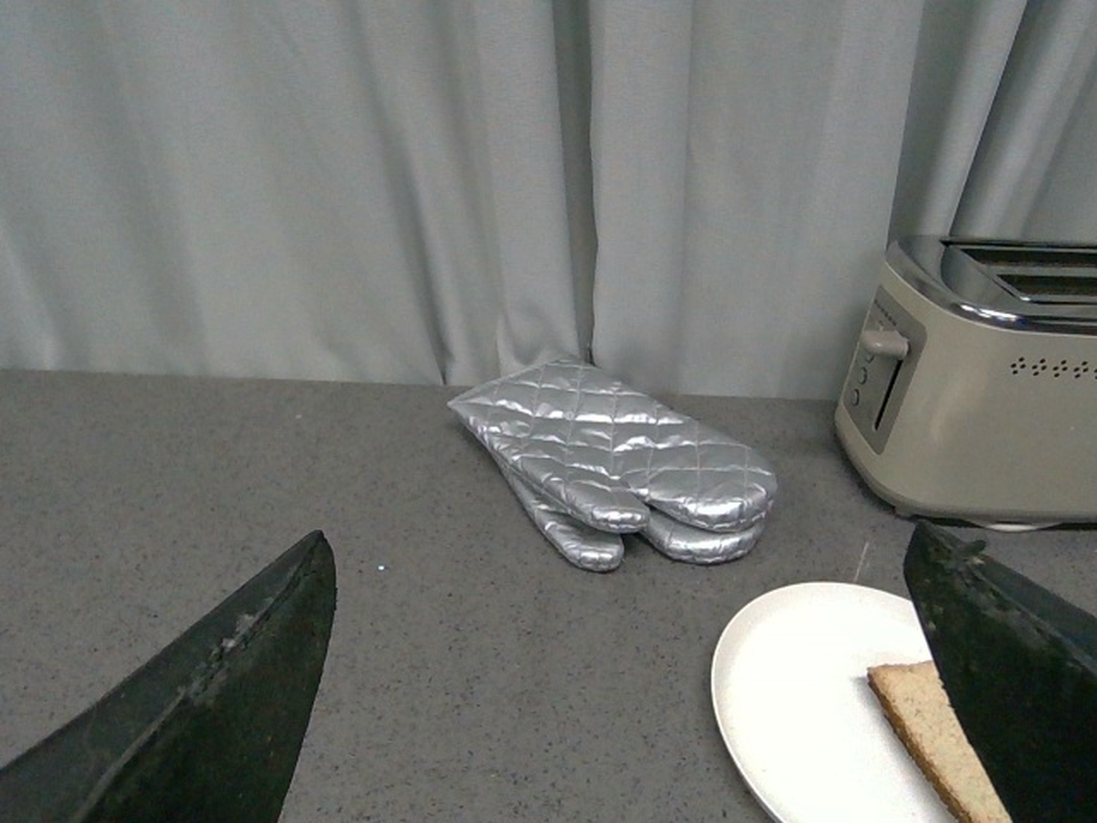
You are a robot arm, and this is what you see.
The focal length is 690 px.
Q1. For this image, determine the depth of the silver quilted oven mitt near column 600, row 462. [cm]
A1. 55 cm.

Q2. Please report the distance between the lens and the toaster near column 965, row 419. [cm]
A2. 48 cm.

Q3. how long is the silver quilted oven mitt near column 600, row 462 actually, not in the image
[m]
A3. 0.28 m.

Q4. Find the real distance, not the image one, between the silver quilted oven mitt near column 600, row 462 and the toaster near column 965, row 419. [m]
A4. 0.27 m.

